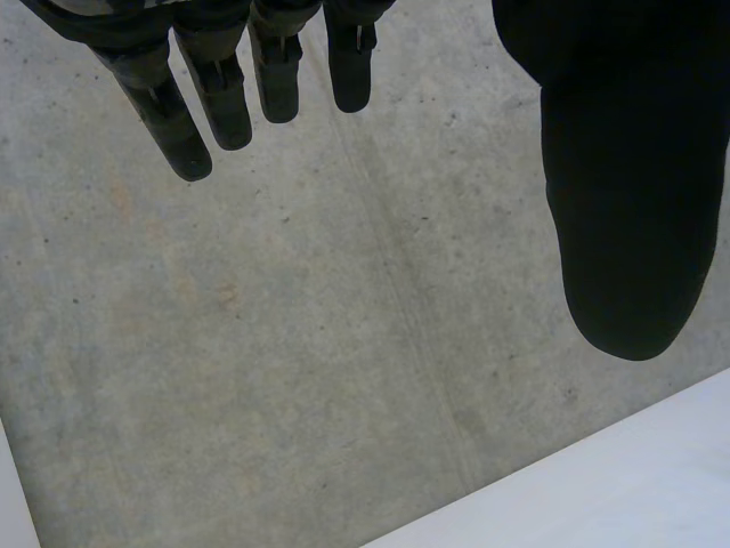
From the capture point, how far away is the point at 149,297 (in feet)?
2.07

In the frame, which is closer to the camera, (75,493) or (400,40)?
(75,493)

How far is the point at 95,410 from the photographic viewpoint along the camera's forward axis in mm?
603

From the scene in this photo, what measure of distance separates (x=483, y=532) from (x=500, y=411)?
187mm

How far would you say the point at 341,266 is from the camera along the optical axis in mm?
686

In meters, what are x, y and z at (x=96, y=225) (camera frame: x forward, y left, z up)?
(0.627, 0.380, 0.074)

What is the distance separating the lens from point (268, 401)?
2.121 feet

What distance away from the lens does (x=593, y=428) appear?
73.6 cm

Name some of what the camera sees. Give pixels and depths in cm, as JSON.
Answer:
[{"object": "concrete wall", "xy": [285, 341], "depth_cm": 66.0}]

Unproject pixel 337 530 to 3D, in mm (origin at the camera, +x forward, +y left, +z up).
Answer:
(646, 42, -366)

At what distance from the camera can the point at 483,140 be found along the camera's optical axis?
0.75 meters

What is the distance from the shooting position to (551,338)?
74.0 cm

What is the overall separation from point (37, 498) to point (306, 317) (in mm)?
420

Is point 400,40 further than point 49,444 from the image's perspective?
Yes

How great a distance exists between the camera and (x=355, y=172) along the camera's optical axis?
70.5cm

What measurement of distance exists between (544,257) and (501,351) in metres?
0.18

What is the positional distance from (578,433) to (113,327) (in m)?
0.73
